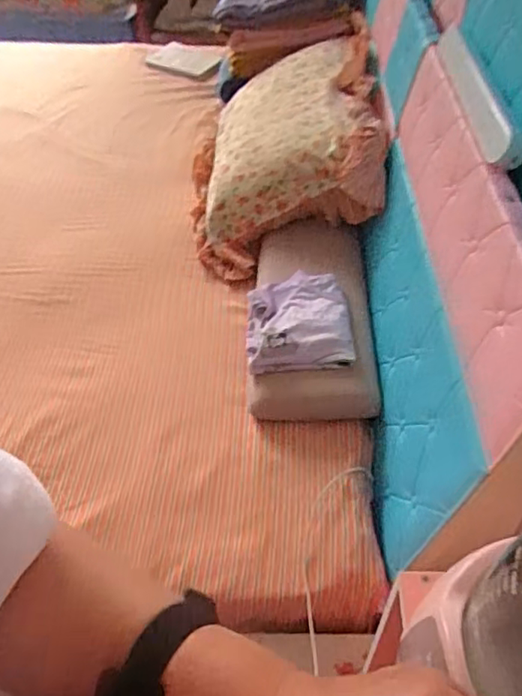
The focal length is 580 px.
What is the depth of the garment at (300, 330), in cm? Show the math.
Endpoints: (247, 324), (351, 324)
Real size ≈ 16.8 cm
Apparent size = 351 − 247 = 104 px
Distance = focal length × real size ÷ apparent size = 580 × 16.8 ÷ 104 = 93.7 cm
